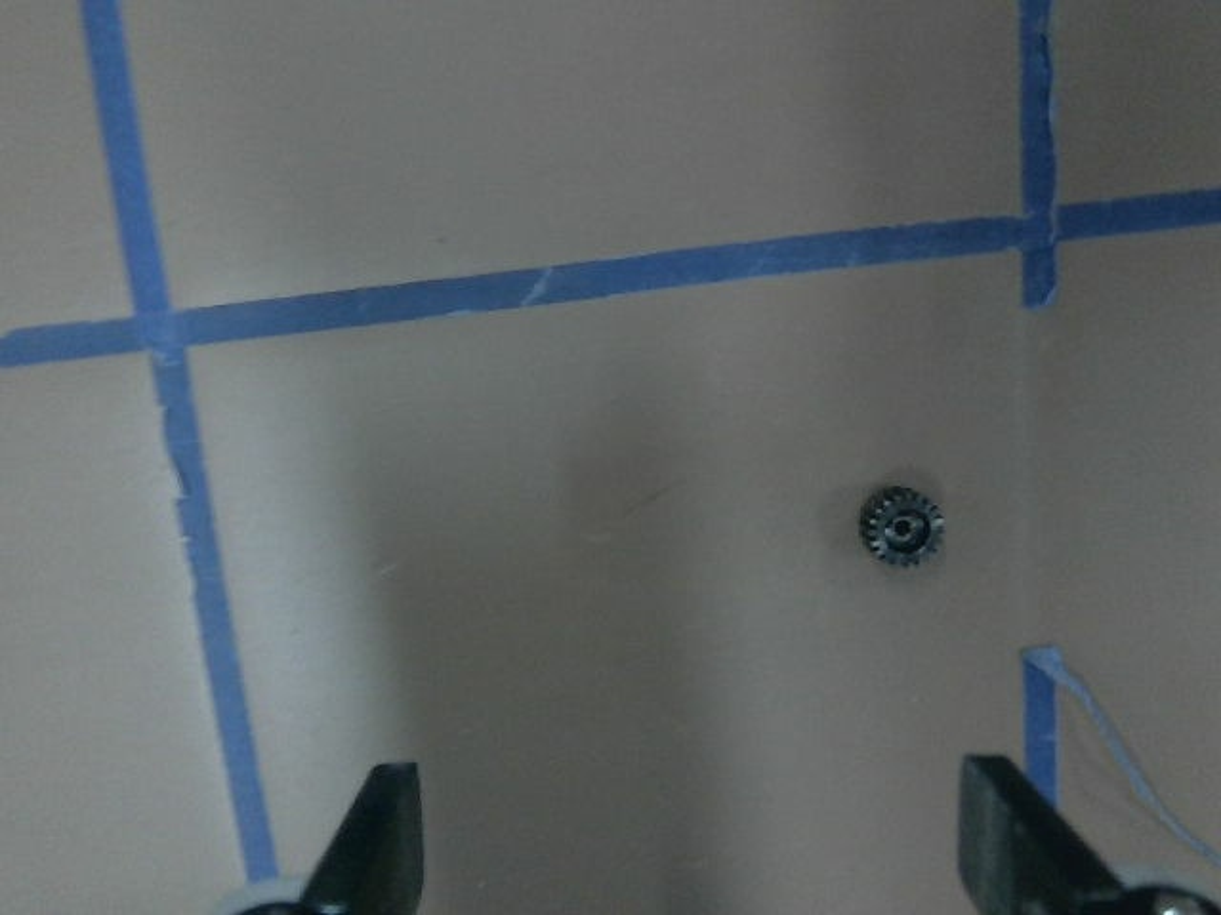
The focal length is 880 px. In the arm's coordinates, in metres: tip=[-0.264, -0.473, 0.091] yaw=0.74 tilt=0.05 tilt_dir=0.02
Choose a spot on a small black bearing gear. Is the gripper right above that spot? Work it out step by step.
Small black bearing gear: pixel (901, 519)
Going straight down, the gripper lands at: (645, 602)
Error right in the picture ≈ 0.073 m
Error up in the picture ≈ 0.024 m
Picture right, in the arm's axes = (cos(yaw), sin(yaw)) = (cos(0.74), sin(0.74)) = (0.738, 0.674)
Picture up, in the arm's axes = (-sin(yaw), cos(yaw)) = (-0.674, 0.738)
Move = error right · picture right + error up · picture up = 0.073 · (0.738, 0.674) + 0.024 · (-0.674, 0.738) = (0.038, 0.067) m
New position = tip + move = (-0.264, -0.473) + (0.038, 0.067) = (-0.226, -0.406) m
Length of the move = √(0.038² + 0.067²) = 0.077 m
Lined up (within 0.02 m)? 0.077 ≥ 0.02, so no
